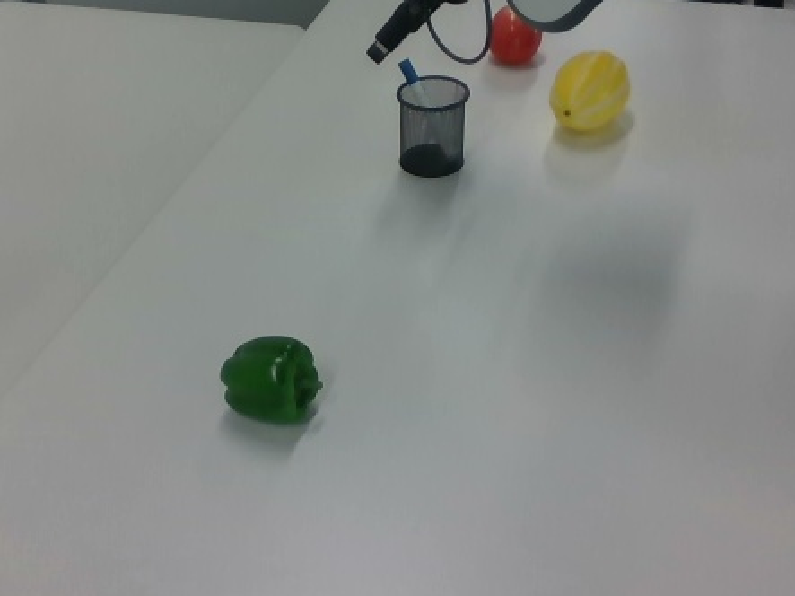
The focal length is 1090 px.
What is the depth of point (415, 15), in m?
1.21
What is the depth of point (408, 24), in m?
1.22
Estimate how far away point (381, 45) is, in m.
1.27
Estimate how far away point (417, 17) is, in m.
1.21
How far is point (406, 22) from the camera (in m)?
1.22
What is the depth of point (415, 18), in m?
1.21
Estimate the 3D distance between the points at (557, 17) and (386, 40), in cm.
24.7
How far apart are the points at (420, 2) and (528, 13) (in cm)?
19.4
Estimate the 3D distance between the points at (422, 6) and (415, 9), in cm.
1.6
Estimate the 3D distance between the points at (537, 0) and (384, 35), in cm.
23.9
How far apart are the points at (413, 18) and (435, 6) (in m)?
0.05
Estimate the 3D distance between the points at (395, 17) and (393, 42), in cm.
3.1
